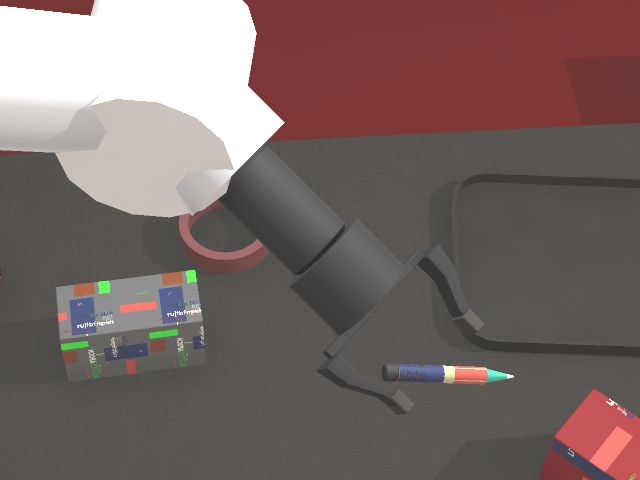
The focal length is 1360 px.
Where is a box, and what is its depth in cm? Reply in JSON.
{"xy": [130, 325], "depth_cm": 123.2}
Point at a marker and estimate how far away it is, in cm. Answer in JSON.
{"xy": [440, 374], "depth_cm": 87.7}
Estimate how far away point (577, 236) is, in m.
1.40
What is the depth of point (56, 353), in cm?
129.8
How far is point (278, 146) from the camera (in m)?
1.47
